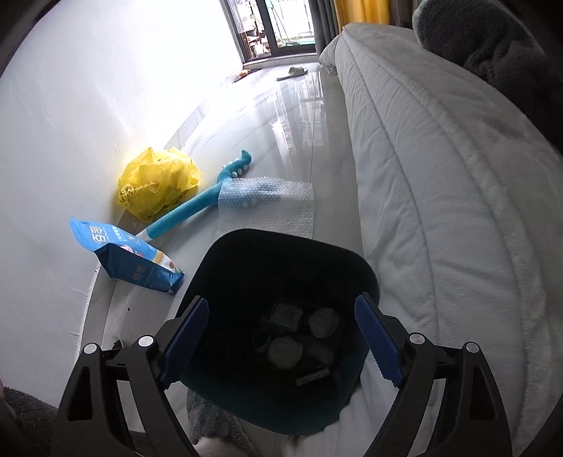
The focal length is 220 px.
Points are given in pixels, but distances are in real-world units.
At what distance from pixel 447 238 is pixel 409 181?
7.3 centimetres

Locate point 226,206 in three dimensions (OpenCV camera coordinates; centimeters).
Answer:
(-17.1, -9.7, 66.0)

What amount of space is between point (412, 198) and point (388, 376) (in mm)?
137

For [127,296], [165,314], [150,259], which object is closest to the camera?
[150,259]

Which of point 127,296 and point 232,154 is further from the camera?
point 232,154

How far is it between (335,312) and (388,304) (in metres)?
0.276

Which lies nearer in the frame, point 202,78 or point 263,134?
point 263,134

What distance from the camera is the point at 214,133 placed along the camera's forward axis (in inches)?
39.54

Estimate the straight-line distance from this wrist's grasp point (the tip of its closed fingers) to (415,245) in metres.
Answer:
0.103

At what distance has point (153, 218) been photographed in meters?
0.711

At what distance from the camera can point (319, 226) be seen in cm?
58.6

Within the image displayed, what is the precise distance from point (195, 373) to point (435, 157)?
348mm

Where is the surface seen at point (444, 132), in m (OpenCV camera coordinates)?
(0.120, -0.077, 0.111)

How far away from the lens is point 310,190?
0.650 m

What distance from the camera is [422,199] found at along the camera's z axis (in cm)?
13.7

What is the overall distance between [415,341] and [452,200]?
92 mm

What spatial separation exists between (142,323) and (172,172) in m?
0.527

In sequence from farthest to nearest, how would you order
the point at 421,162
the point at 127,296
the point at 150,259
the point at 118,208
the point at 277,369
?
the point at 118,208
the point at 127,296
the point at 150,259
the point at 277,369
the point at 421,162

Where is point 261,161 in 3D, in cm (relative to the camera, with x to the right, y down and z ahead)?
(-7.3, -28.8, 78.5)

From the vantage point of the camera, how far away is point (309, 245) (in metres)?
0.249

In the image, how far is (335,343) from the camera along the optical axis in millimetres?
405

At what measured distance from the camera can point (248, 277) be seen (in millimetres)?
351

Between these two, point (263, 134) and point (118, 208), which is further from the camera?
point (263, 134)

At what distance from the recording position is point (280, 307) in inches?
17.96

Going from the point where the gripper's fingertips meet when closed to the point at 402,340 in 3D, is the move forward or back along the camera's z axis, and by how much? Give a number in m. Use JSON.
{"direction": "back", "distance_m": 0.058}

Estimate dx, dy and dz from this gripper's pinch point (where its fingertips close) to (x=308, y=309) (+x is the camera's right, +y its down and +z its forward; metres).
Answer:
(0.058, 0.121, 0.322)

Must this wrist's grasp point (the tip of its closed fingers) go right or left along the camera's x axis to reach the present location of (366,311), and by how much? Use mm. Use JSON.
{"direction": "right", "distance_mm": 42}
